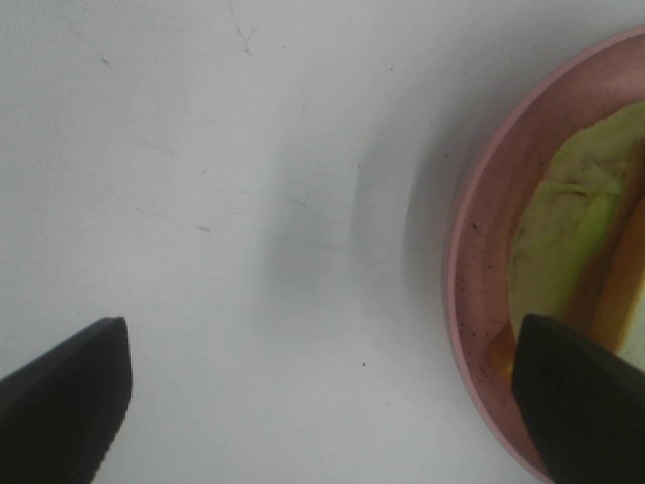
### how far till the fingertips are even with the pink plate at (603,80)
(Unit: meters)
0.115

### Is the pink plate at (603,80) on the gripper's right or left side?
right

